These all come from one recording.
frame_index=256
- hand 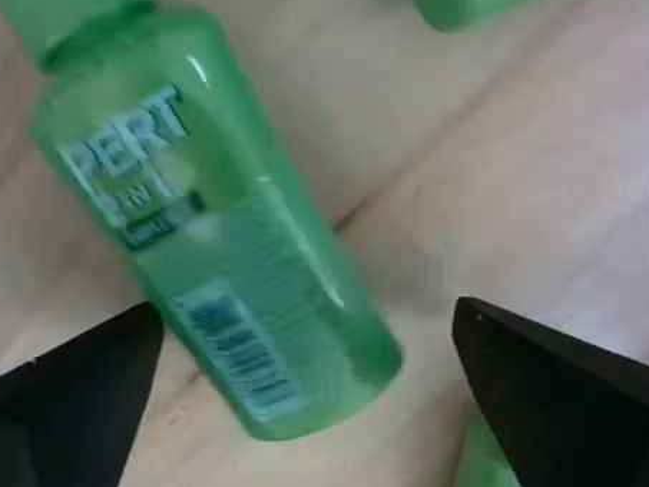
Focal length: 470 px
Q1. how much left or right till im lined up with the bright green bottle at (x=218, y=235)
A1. 20 mm to the left.

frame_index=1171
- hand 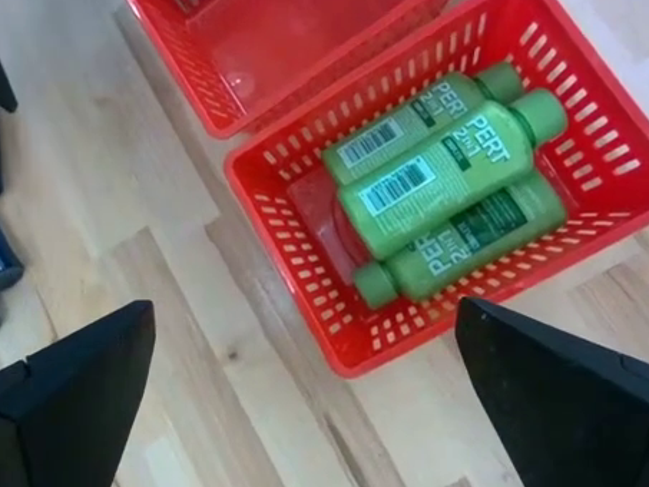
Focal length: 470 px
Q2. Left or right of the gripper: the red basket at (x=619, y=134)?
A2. Right.

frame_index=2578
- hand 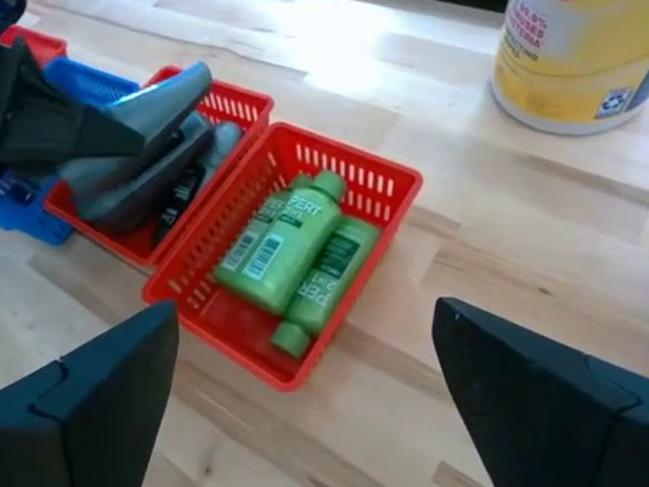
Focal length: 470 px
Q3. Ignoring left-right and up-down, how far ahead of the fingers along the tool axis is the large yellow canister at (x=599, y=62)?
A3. Approx. 204 mm.

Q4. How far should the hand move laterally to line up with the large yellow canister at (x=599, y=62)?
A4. 186 mm to the right.

